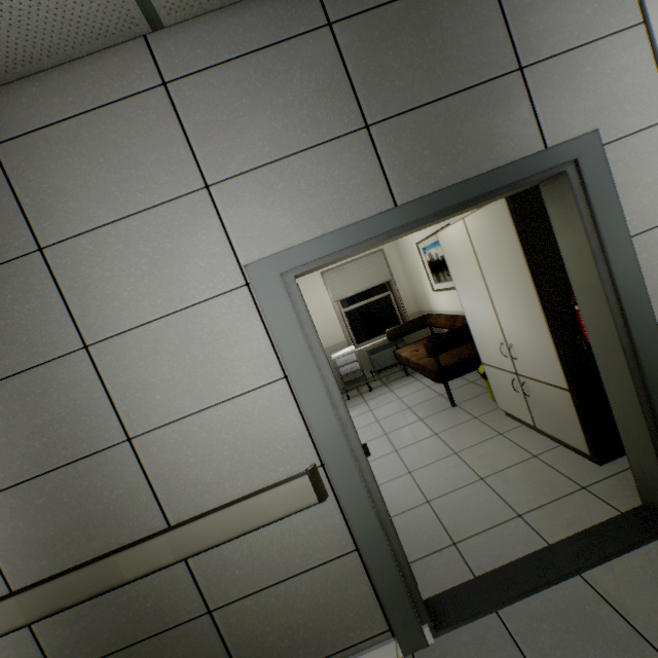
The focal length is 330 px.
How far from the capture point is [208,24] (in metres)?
1.50

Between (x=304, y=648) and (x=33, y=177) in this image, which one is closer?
(x=33, y=177)

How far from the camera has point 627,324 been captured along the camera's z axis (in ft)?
5.60

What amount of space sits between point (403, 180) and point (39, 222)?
5.61 ft

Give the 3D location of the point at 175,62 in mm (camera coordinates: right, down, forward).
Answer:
(-703, -1220, 1504)

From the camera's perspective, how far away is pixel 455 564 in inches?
83.9

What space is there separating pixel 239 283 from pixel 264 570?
4.80ft

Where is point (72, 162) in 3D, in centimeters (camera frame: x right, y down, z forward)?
(-117, -76, 150)

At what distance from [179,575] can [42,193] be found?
195 centimetres

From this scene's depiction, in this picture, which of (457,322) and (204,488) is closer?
(204,488)

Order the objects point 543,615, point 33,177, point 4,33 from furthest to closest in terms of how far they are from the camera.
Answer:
point 543,615, point 33,177, point 4,33

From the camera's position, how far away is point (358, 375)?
6758mm

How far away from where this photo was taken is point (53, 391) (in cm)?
156

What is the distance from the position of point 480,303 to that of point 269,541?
103 inches

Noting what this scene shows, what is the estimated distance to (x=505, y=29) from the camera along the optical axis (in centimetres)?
159

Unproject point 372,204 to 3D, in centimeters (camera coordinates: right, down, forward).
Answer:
(21, -61, 160)

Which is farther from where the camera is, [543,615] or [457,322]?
[457,322]

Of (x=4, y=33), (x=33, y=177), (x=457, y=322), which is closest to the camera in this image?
(x=4, y=33)

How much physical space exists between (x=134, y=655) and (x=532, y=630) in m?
2.00

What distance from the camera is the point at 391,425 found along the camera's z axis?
4.47 metres

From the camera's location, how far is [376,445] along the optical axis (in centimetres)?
407

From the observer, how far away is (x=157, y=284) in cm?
156

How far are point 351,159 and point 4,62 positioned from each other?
1.49 metres
